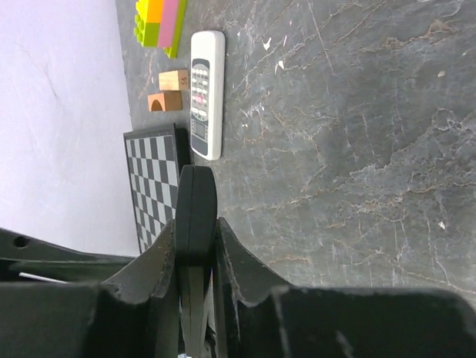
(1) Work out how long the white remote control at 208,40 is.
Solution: It measures roughly 13.1 cm.
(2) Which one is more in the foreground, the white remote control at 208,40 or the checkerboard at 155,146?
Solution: The white remote control is closer.
